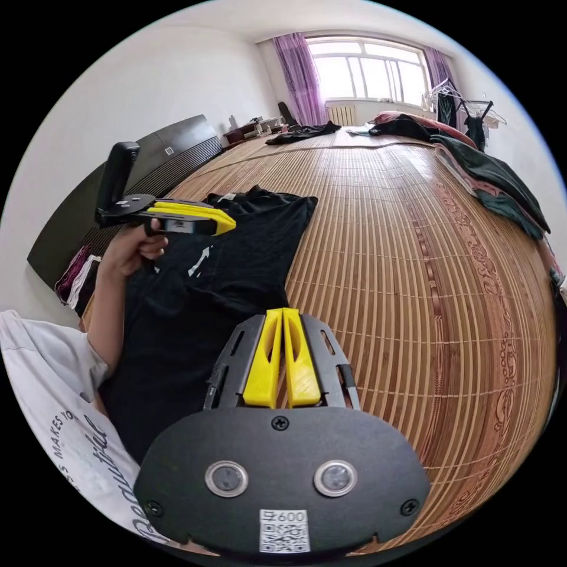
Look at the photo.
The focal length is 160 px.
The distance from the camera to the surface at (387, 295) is 205 mm.
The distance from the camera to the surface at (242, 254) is 309 mm.
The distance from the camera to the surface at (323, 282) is 243 mm.
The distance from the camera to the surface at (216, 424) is 40 mm.
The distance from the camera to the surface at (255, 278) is 269 mm.
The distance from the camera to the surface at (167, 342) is 248 mm.
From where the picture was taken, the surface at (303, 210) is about 330 mm away.
